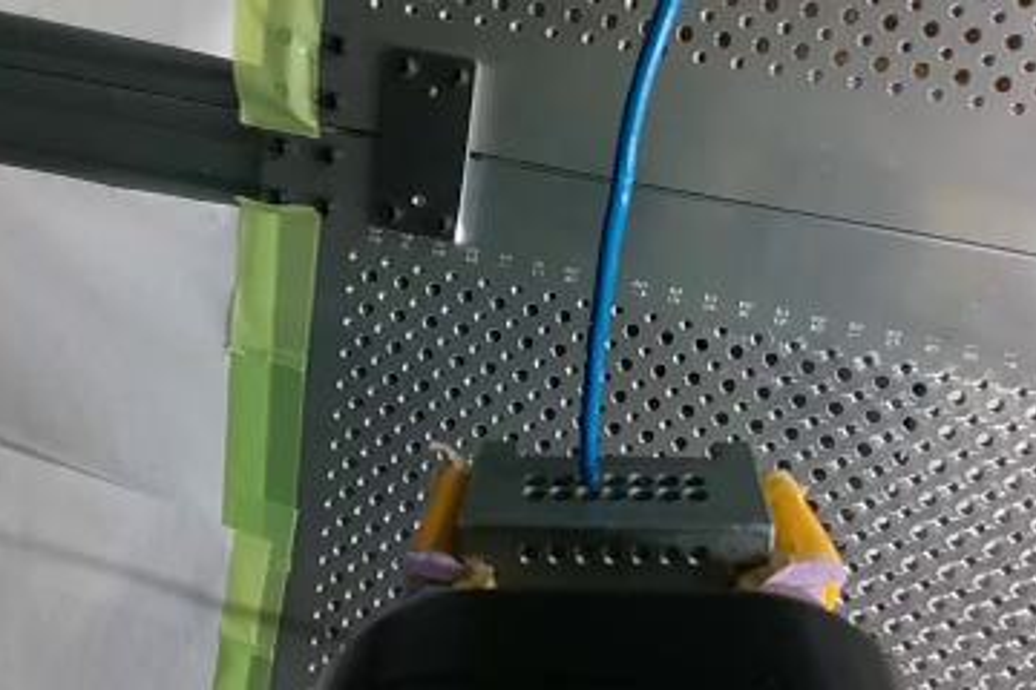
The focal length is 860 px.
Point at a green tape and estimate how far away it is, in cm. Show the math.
Position in the image: (277, 47)
Opposite edges: (234, 66), (317, 69)
Apparent span = √((317 - 234)² + (69 - 66)²) = 83 px
True span ≈ 4.8 cm
Distance = focal length × true span / apparent span = 860 × 4.8 / 83 = 49.7 cm
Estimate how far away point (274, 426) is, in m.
0.549
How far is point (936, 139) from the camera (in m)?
0.441
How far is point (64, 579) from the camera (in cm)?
62.1
